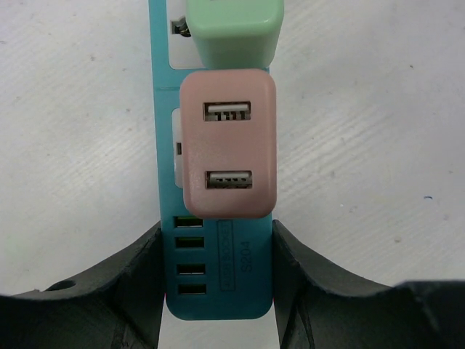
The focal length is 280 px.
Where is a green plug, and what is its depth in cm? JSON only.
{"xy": [235, 33], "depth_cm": 7.4}
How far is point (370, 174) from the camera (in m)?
0.164
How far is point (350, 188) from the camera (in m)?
0.164
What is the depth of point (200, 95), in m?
0.076
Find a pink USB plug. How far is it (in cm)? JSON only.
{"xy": [228, 105], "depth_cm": 7.7}
